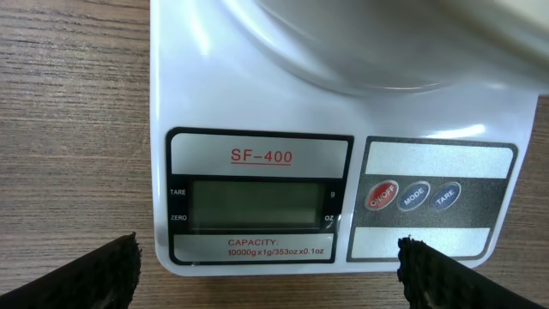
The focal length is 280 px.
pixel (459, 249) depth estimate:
5.0 inches.
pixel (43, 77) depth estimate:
4.3 inches.
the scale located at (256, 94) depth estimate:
3.8 inches.
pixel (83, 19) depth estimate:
4.2 inches.
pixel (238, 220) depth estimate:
4.3 inches.
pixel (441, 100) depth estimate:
4.2 inches.
